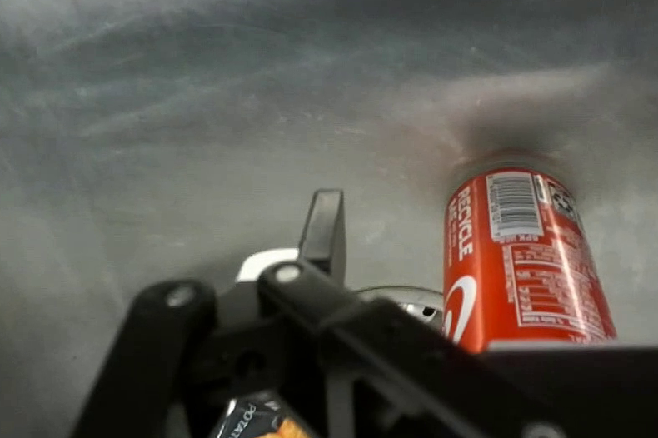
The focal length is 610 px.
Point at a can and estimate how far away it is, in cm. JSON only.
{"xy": [522, 287], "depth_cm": 19.2}
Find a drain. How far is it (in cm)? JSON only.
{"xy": [430, 302], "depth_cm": 30.1}
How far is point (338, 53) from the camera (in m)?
0.23
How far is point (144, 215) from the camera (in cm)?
27.1
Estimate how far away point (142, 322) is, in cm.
10.0
